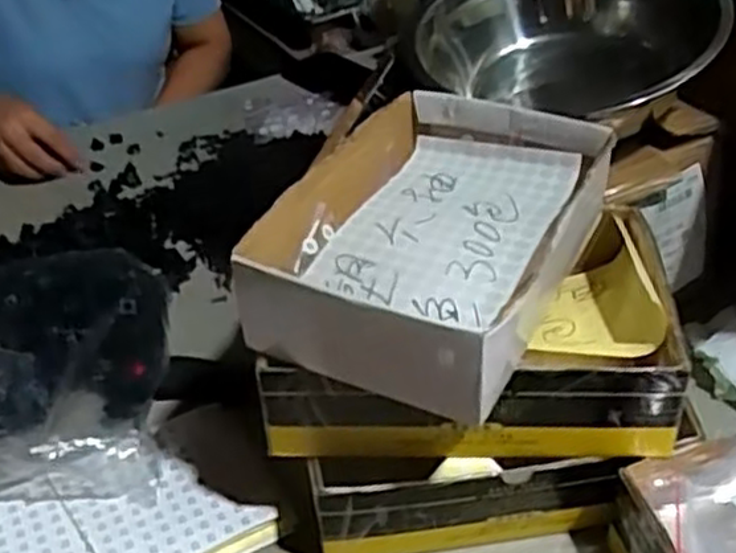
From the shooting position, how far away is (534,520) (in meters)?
0.562

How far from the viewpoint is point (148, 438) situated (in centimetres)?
66.1

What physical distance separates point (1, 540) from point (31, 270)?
0.255 meters

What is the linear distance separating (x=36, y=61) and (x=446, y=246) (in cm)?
75.3

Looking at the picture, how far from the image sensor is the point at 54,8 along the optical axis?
115.7cm

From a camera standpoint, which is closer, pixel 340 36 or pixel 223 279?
pixel 223 279

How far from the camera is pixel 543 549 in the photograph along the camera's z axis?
566 millimetres

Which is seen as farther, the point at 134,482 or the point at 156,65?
the point at 156,65

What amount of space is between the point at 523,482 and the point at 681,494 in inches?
4.03

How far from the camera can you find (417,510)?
538 mm

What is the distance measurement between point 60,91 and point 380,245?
28.39 inches

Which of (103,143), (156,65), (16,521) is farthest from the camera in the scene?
(156,65)

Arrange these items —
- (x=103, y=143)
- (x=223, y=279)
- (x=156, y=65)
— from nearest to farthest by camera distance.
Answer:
(x=223, y=279) < (x=103, y=143) < (x=156, y=65)

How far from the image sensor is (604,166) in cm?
53.0

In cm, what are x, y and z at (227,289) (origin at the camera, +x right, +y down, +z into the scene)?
(-12.9, 1.1, 80.9)

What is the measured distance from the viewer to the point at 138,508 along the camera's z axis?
0.607 m

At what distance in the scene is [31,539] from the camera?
595 millimetres

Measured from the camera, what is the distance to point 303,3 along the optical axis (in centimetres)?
137.1

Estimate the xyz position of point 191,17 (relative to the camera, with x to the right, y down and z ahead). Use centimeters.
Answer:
(-24.8, -36.4, 123.0)

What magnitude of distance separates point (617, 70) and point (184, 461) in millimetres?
467

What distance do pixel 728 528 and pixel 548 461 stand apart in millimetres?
114

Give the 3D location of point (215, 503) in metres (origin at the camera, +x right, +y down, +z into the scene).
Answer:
(-0.104, 0.155, 0.608)

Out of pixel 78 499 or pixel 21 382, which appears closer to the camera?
pixel 78 499
